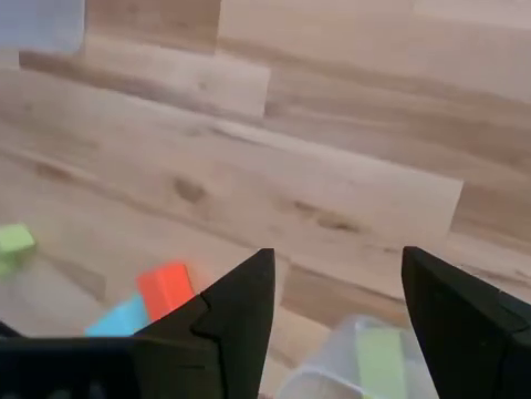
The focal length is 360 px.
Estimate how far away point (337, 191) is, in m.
0.252
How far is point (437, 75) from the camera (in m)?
0.215
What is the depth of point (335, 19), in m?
0.232
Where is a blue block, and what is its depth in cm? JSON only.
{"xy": [126, 319], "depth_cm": 31.9}
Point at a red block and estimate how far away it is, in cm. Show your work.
Location: (163, 283)
Opposite edges: (144, 299), (188, 280)
Apparent size = sqrt((188 - 144)**2 + (299 - 280)**2) = 48 px
True size ~ 3.9 cm
Distance from the camera = focal length * true size / apparent size = 360 * 3.9 / 48 = 29.2 cm
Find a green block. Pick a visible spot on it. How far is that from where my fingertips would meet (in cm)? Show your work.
Where the fingertips would meet: pixel (344, 261), depth ~ 10.9 cm
Green block: pixel (379, 345), depth ~ 25.6 cm
Ahead = object depth - fingertip depth = 25.6 - 10.9 = 14.7 cm
Right of the fingertips ~ 4.0 cm
Down from the fingertips ~ 8.5 cm
Straight-line distance = sqrt(ahead**2 + right**2 + down**2) = sqrt(14.7**2 + 4.0**2 + 8.5**2) = 17.4 cm
